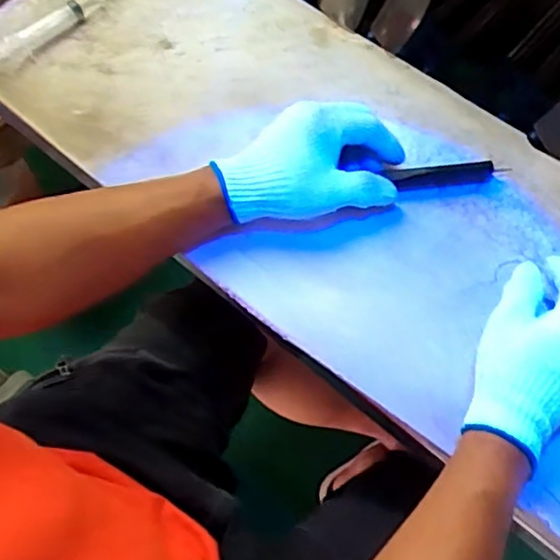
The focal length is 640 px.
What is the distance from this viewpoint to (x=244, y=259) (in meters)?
0.580

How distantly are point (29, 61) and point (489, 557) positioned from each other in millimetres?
619

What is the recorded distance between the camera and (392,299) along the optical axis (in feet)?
1.814

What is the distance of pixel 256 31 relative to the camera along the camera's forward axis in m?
0.686

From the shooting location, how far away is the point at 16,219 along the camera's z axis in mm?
513

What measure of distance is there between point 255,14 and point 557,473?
21.37 inches

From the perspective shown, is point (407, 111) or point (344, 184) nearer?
point (344, 184)

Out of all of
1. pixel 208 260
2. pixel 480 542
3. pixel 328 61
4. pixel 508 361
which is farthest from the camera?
pixel 328 61

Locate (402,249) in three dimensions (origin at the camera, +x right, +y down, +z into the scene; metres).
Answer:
(0.112, -0.028, 0.576)

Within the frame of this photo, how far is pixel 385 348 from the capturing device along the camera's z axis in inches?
20.99

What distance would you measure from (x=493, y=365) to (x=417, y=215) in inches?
7.08

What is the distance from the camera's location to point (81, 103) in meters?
0.646

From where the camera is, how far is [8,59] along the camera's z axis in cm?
67.1

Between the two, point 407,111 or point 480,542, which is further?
point 407,111

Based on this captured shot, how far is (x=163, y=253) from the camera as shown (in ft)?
1.836

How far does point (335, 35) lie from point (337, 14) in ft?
0.074

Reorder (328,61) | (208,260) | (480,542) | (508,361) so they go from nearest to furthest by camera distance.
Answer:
(480,542) → (508,361) → (208,260) → (328,61)

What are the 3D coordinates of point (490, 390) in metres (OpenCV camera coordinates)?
(0.153, 0.080, 0.455)

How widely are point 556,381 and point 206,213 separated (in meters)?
0.307

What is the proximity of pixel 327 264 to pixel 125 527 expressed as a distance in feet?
0.879

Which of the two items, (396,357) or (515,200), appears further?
(515,200)

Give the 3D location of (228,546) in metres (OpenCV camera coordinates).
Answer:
(-0.046, 0.241, 0.582)

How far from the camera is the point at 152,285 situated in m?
0.763
